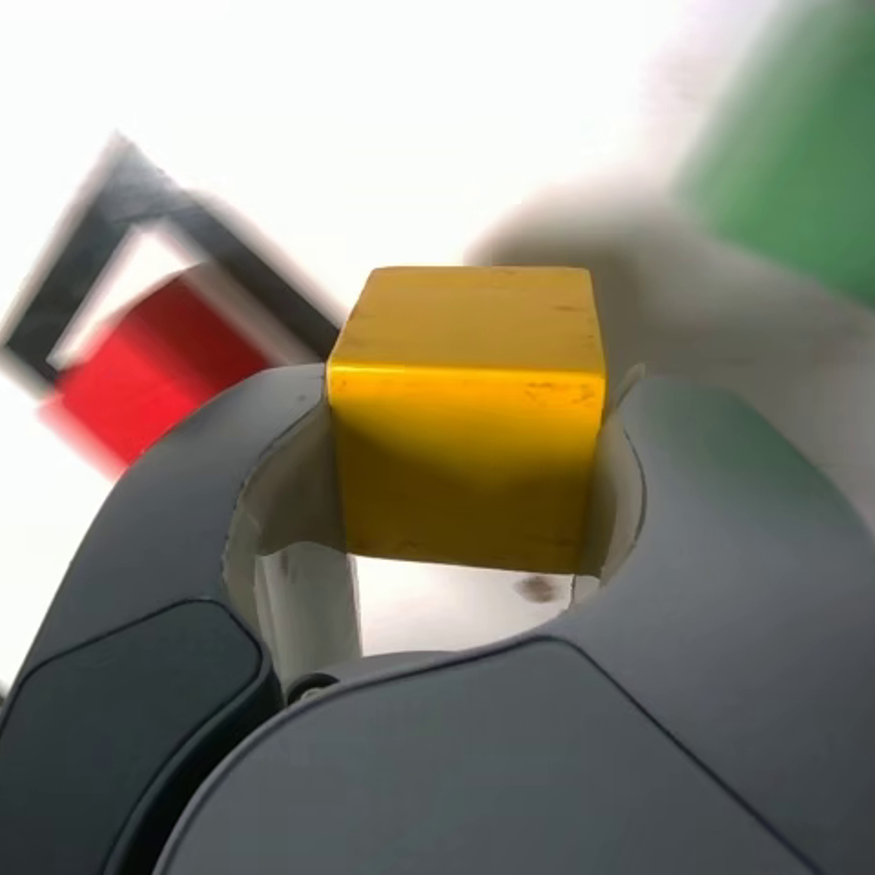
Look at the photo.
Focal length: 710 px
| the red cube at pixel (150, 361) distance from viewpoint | 7 inches |
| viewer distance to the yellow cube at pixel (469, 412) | 4 inches |
